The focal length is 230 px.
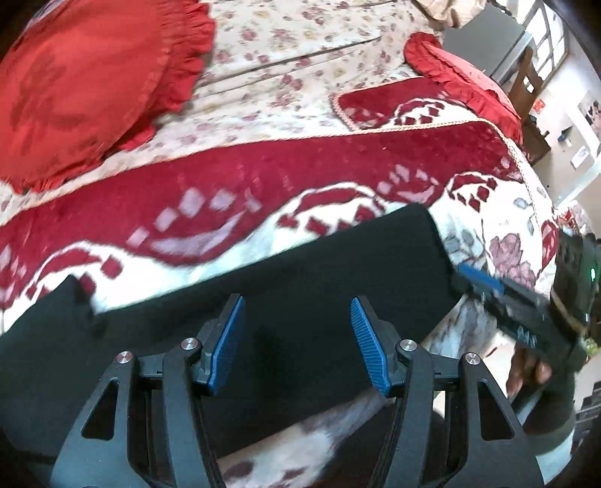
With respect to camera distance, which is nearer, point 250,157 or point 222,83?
point 250,157

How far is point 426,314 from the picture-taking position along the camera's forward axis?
16.9cm

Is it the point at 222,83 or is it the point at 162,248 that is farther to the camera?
the point at 222,83

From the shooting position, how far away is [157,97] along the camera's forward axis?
21.7cm

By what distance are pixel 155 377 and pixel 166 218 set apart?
0.148 m

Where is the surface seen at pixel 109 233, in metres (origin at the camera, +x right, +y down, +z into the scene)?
(-0.166, -0.010, 0.154)

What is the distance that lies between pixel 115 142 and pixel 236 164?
207mm

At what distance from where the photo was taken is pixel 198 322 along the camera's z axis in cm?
13.2

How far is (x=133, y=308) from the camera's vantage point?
0.119 meters

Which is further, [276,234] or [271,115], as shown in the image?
[271,115]

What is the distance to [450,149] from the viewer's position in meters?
0.304

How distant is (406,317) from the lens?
163 mm

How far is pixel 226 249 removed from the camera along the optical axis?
173mm

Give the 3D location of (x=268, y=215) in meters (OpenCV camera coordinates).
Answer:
(-0.025, -0.026, 0.197)

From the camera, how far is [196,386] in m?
0.061

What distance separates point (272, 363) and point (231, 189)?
5.86 inches

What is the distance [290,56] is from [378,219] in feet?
1.116

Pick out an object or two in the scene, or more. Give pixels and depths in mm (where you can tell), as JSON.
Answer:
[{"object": "floral bedspread", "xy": [300, 49], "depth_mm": 305}, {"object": "round red ruffled cushion", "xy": [75, 86]}]
